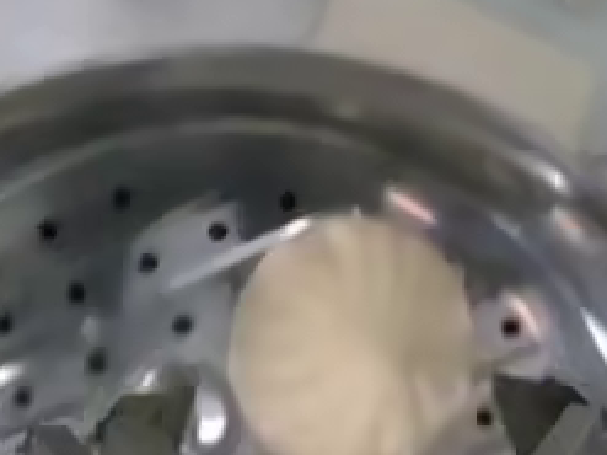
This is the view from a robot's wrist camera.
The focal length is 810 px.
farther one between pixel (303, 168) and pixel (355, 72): Pixel (303, 168)
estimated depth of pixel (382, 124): 21.9 centimeters
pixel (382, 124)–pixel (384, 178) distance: 2.4 centimeters
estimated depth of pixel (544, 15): 43.9 centimeters
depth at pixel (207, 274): 26.6 centimeters
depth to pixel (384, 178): 23.9 centimeters
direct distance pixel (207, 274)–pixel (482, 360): 9.2 centimeters
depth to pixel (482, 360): 24.2 centimeters
